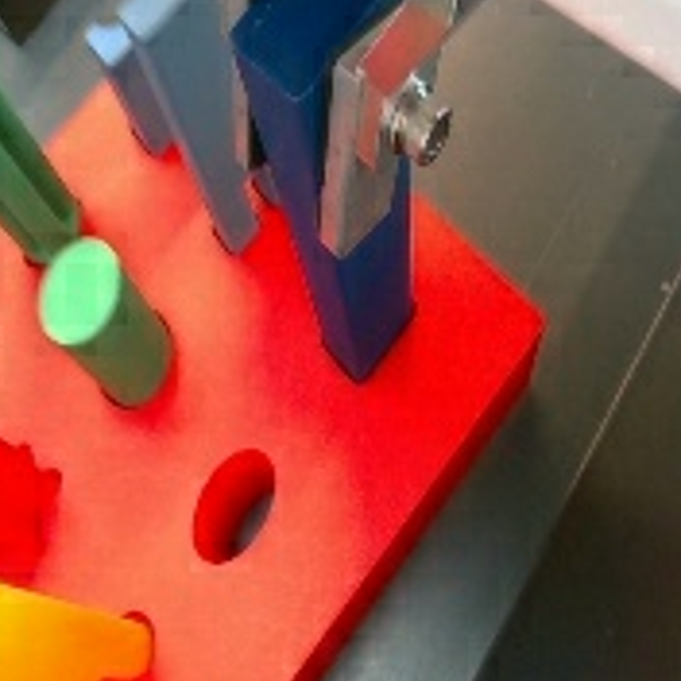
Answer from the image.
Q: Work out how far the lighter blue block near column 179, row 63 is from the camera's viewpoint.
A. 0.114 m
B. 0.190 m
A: B
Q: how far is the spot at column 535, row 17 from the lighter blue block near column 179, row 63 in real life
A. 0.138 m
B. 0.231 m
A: B
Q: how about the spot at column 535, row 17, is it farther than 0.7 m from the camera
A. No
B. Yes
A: A
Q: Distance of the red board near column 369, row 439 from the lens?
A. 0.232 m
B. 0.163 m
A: A
